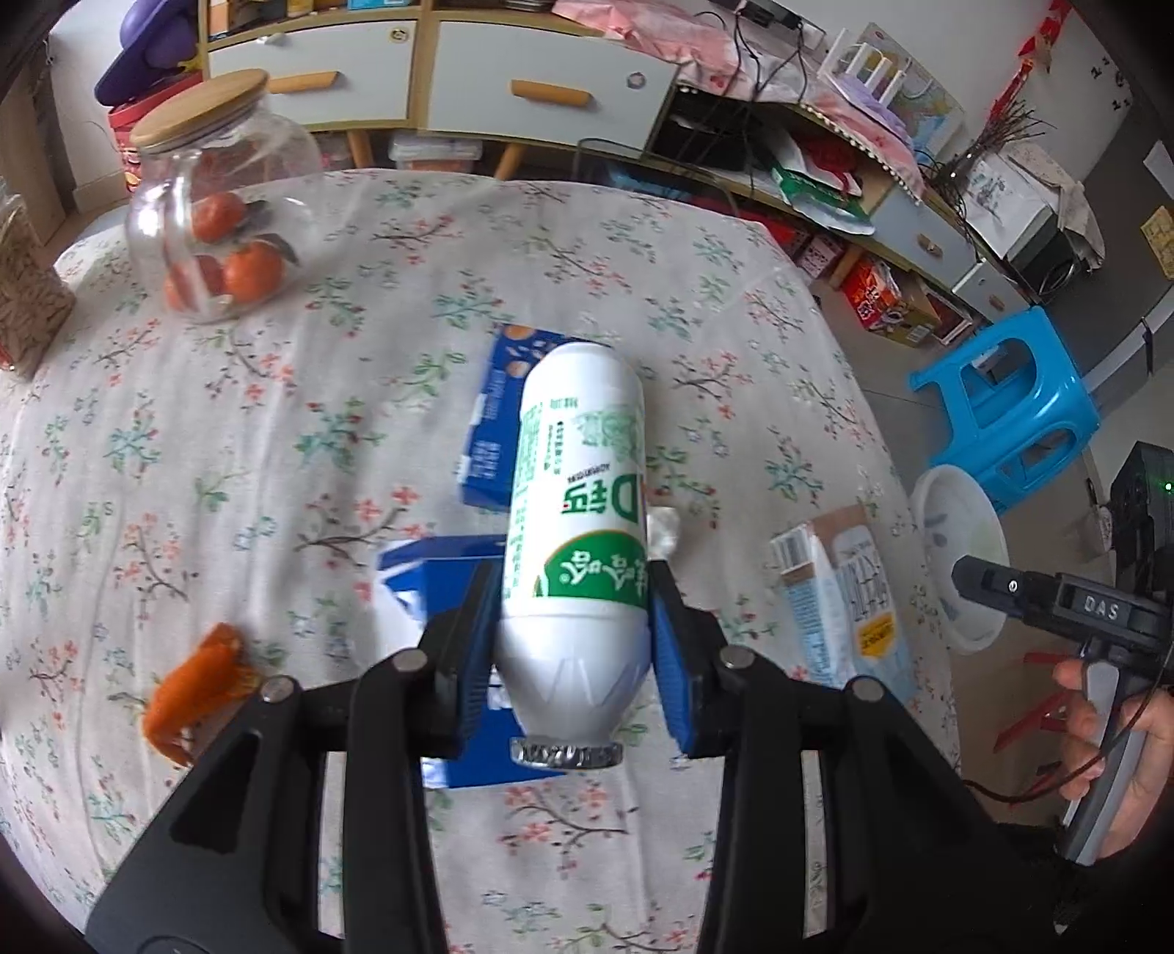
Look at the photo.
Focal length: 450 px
Using the camera axes x right, y down, z forward, what are the x, y, z coordinates of the white bottle in inches? (0.0, 1.5, 3.5)
